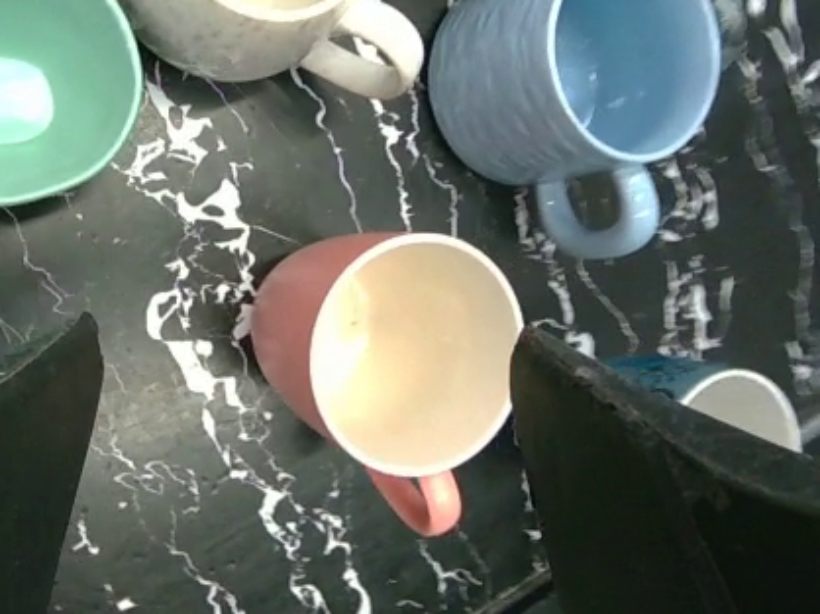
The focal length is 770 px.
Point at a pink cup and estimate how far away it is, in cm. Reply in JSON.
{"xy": [385, 332], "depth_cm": 33.2}
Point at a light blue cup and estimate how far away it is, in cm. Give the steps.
Location: (575, 65)
Opposite edges: (445, 23), (692, 132)
Size in the image = √((692 − 445)² + (132 − 23)²) = 270 px
Physical size ≈ 11.8 cm
Depth = focal length × physical size / size in the image = 770 × 11.8 / 270 = 33.7 cm
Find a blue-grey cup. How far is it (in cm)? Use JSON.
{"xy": [742, 399], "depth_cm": 32.1}
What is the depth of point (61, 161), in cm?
27.6
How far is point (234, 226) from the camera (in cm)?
33.8
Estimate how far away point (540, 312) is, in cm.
40.0
